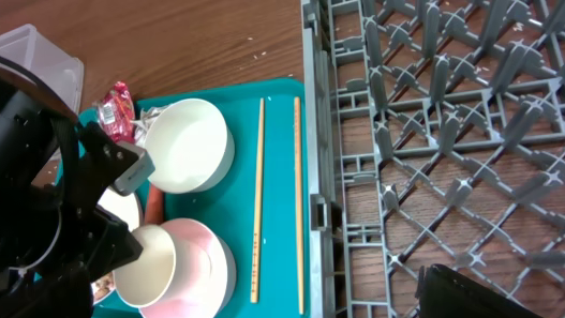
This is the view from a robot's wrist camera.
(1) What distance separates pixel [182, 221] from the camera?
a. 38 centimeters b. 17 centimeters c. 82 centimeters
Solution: a
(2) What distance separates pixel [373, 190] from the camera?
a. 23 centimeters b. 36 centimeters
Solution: b
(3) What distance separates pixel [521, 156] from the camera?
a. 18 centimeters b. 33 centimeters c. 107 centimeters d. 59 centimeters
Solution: b
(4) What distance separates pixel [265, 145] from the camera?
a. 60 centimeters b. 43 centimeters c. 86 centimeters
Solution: b
